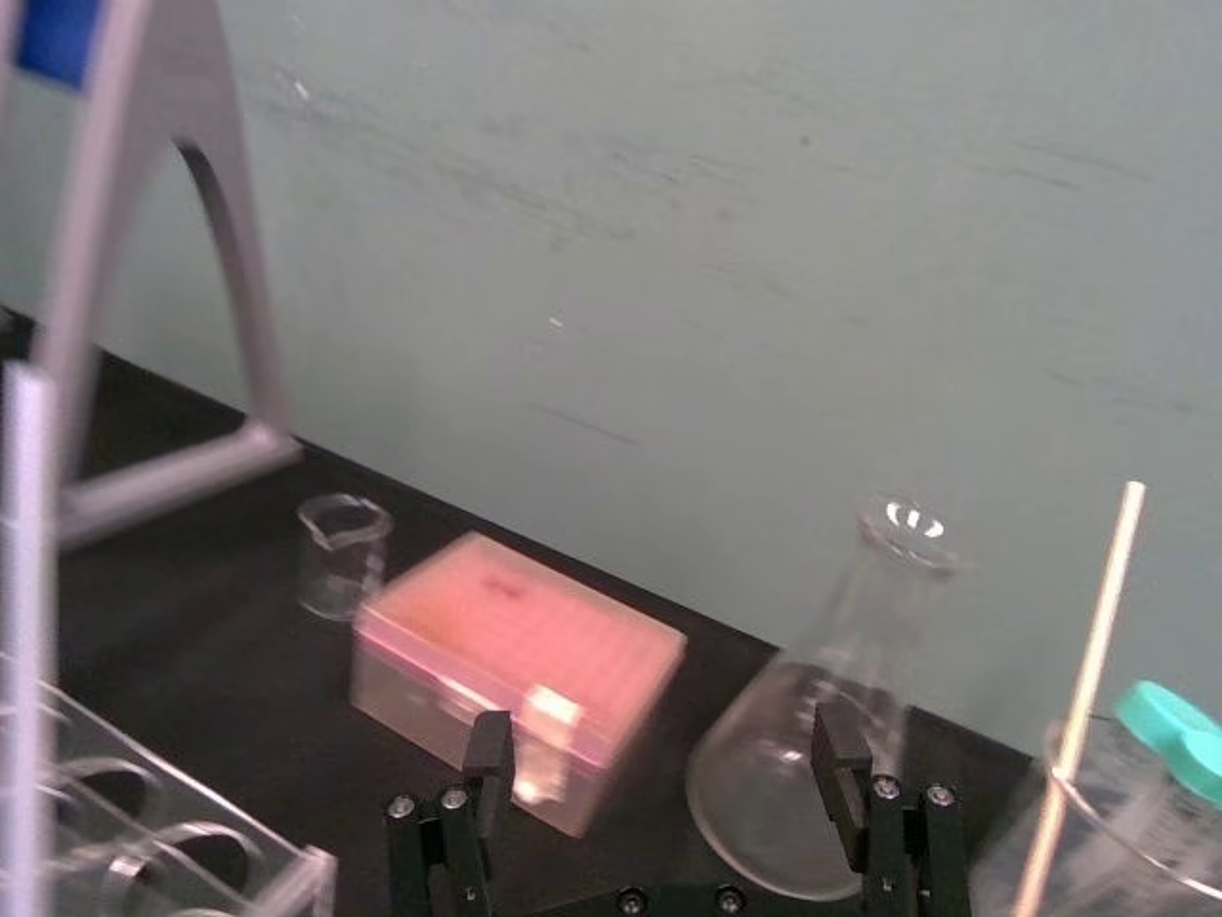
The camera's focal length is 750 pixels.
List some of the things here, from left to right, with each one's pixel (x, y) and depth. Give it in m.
white plastic stand: [159, 77], 0.324 m
small glass beaker: [344, 549], 0.350 m
pink plastic box: [478, 625], 0.313 m
glass Erlenmeyer flask: [753, 795], 0.295 m
tube with teal cap: [1144, 774], 0.253 m
blue plastic object: [1152, 713], 0.252 m

